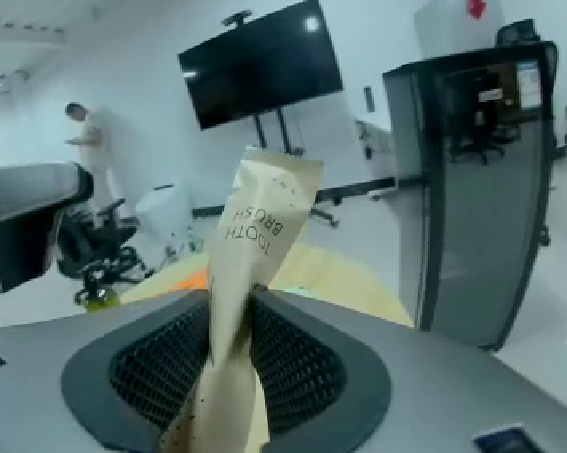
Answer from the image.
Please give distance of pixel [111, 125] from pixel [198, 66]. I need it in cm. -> 245.1cm
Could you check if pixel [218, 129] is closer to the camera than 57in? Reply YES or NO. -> NO
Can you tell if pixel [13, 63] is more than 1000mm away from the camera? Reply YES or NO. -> YES
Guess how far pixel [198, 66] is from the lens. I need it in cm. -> 250.2cm
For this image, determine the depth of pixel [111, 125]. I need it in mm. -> 3500mm
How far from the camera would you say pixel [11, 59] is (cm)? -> 226.8cm
